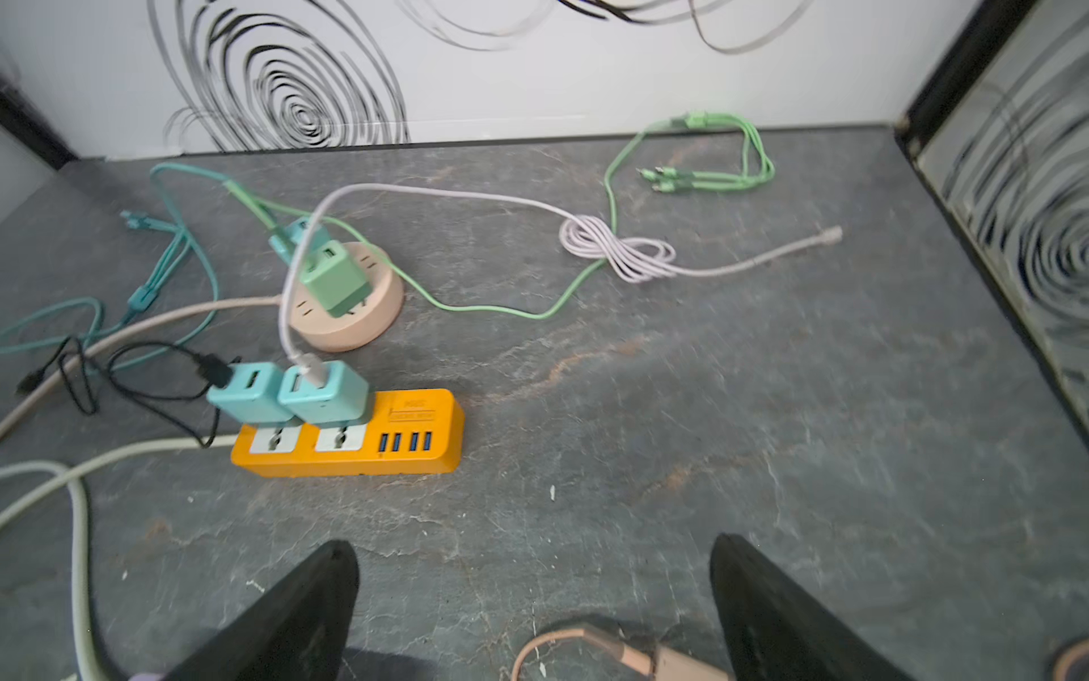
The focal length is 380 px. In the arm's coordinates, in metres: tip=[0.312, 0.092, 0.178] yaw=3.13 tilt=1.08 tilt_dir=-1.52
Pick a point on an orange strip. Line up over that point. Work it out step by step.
Orange strip: pixel (347, 449)
Going straight down, the gripper lands at: (562, 593)
Gap right in the picture ≈ -0.141 m
Gap up in the picture ≈ 0.079 m
Picture right, in the arm's axes = (cos(yaw), sin(yaw)) = (cos(3.13), sin(3.13)) = (-1.000, 0.012)
Picture up, in the arm's axes = (-sin(yaw), cos(yaw)) = (-0.012, -1.000)
Move = gap right * picture right + gap up * picture up = -0.141 * (-1.000, 0.012) + 0.079 * (-0.012, -1.000) = (0.140, -0.081) m
Target = tip + move = (0.312, 0.092) + (0.140, -0.081) = (0.452, 0.011) m
Distance to move = sqrt(0.140^2 + (-0.081)^2) = 0.162 m
Lined up before moving (within 0.02 m)? 0.162 >= 0.02, so no
